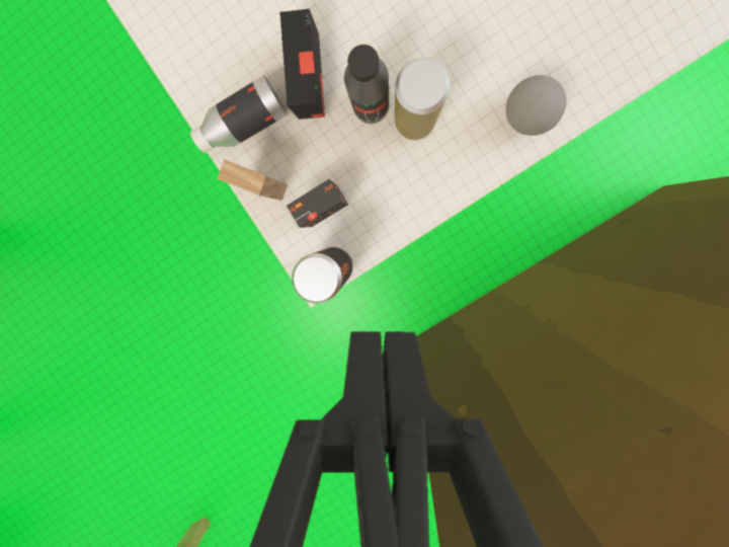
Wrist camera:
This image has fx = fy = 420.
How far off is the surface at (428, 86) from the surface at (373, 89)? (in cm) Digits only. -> 6
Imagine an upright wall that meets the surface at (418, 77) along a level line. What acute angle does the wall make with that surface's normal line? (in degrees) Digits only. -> 0
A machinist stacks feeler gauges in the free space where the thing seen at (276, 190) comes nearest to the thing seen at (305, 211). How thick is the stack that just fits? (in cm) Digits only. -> 3
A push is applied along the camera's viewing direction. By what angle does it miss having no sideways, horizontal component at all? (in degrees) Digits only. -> 8
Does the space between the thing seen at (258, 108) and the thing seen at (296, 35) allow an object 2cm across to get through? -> no
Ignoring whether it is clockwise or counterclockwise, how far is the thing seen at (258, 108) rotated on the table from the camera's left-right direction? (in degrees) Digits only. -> 28
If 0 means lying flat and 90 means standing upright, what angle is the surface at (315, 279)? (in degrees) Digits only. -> 0
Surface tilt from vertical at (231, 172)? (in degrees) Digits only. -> 90
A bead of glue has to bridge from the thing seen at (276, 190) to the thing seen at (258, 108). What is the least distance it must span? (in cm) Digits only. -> 3
